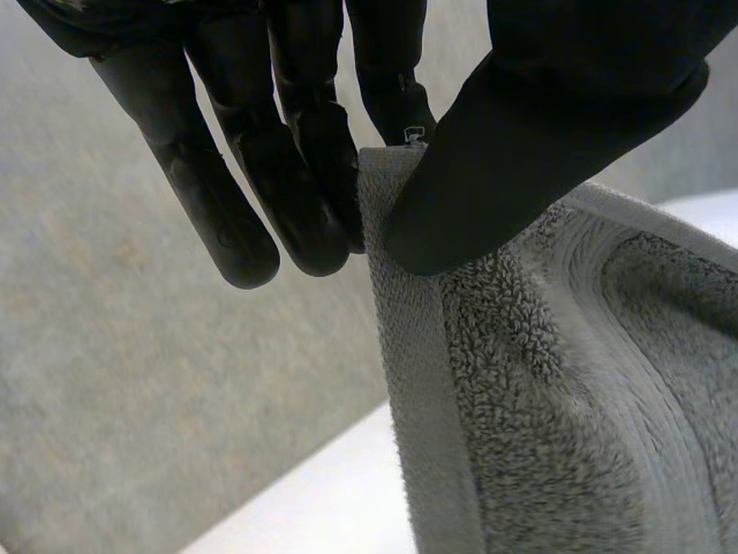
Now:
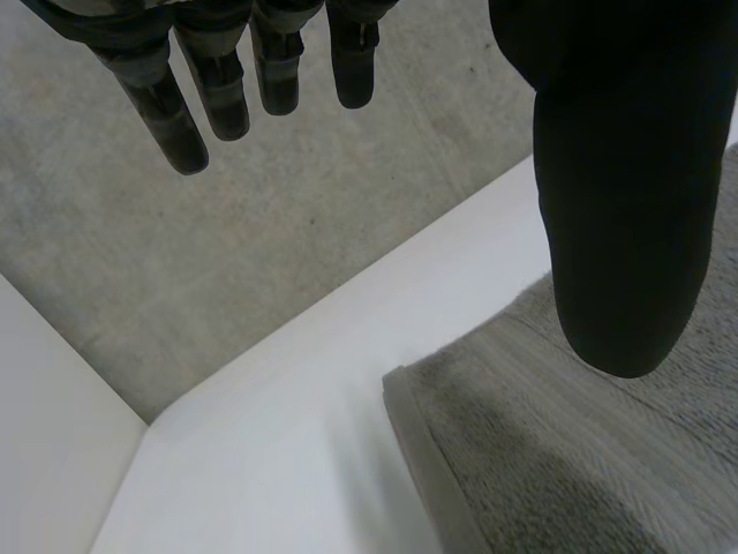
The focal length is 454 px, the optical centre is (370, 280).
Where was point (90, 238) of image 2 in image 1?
[48, 435]
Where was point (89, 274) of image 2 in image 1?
[40, 471]
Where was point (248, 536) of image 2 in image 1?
out of view
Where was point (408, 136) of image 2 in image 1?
[355, 334]
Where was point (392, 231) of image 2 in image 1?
[339, 418]
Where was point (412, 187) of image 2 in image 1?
[358, 378]
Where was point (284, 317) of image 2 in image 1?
[233, 506]
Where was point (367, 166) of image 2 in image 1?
[318, 361]
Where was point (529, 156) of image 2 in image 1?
hidden
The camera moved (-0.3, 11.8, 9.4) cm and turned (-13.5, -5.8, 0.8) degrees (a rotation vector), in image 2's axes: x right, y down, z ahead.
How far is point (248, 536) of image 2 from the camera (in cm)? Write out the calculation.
Same point in image 1: out of view, so can't triangulate
Depth ≈ 29.1 cm
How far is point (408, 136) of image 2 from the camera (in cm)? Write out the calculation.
Same point in image 1: (355, 334)
Lens distortion: small
With the camera's turn undone = (355, 334) rotated by (13.5, 5.8, -0.8) degrees = (401, 226)
Parallax in y = 226 - 136 = 90 px
Pixels from centre = 226 - 280 = -54 px
Depth = (focal length * move down - pixels from centre * move ahead) / parallax = (454 * 11.8 - (-54) * 9.4) / 90 = (5357.2 - (-507.6)) / 90 = 5864.8 / 90 = 65.2 cm
